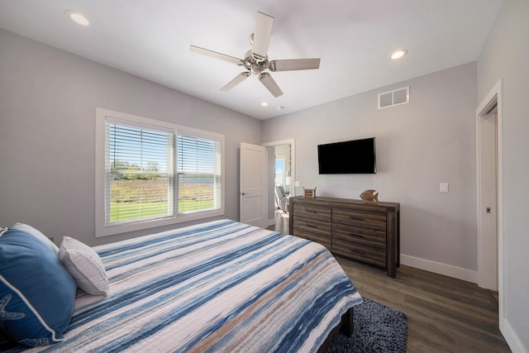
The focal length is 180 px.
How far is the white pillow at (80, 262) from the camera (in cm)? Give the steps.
Opposite edges: (65, 236), (104, 295)
Real size ≈ 35.9 cm
Apparent size = √((104 - 65)² + (295 - 236)²) = 71 px
Depth = focal length · real size / apparent size = 180 · 35.9 / 71 = 91.0 cm
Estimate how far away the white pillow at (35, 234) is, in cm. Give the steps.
Opposite edges: (14, 224), (59, 249)
Real size ≈ 29.1 cm
Apparent size = √((59 - 14)² + (249 - 224)²) = 51 px
Depth = focal length · real size / apparent size = 180 · 29.1 / 51 = 102.7 cm
